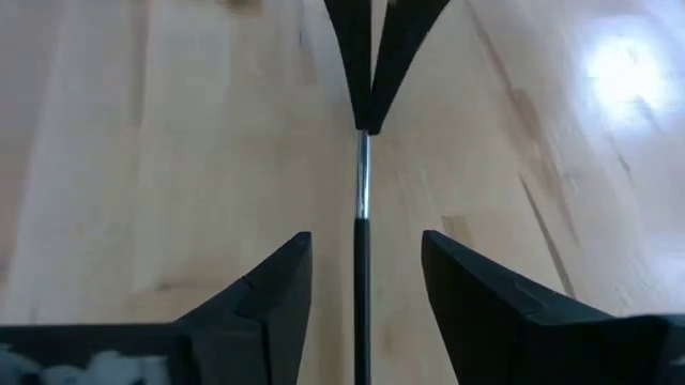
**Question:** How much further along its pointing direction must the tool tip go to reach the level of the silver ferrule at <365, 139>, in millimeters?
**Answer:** 69 mm

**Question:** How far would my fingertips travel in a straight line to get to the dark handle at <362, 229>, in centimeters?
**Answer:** 3.9 cm

